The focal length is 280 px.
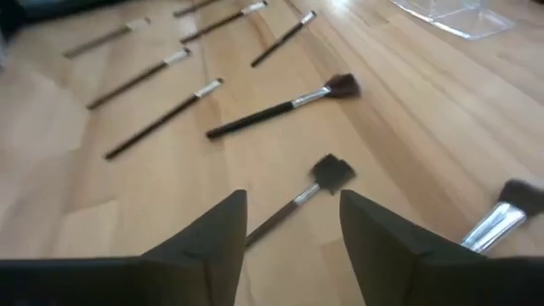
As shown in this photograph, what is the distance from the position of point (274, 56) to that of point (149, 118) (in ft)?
0.512

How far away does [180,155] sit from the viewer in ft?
0.794

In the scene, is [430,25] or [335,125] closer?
[335,125]

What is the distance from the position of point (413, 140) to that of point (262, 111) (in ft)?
0.430

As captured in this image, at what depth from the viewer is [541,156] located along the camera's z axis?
0.622 ft

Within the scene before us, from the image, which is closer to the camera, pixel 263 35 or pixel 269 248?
pixel 269 248

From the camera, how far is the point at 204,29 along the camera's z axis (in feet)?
1.304

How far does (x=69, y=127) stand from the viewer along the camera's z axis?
0.294 meters

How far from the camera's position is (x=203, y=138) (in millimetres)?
251

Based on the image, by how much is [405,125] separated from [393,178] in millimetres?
57

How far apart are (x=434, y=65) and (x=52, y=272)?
31.9cm

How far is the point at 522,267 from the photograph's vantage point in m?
0.039

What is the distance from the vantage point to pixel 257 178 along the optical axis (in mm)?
213

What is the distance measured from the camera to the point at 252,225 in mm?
188

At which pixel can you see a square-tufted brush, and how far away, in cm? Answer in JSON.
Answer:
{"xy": [330, 172], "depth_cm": 20.6}

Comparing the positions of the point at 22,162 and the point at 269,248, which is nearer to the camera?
the point at 269,248

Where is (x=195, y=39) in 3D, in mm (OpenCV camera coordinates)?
(-102, -160, 383)

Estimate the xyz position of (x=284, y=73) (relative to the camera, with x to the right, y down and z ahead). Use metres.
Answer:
(0.016, -0.087, 0.298)
